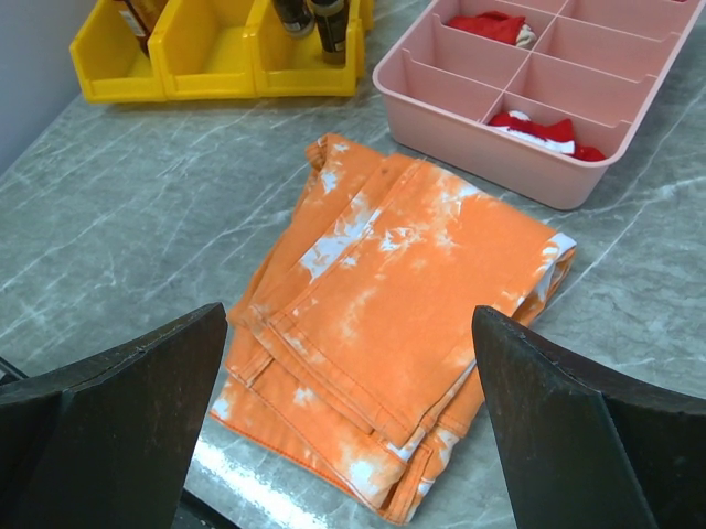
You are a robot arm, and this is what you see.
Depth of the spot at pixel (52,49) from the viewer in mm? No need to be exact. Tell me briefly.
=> The spot at pixel (52,49) sits about 606 millimetres away.
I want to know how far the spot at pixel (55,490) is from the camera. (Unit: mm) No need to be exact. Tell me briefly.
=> Maybe 71 millimetres.
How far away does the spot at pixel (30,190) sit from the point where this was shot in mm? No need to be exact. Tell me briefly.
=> I'd say 547 millimetres.
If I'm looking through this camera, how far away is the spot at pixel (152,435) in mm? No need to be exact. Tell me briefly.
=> About 101 millimetres.
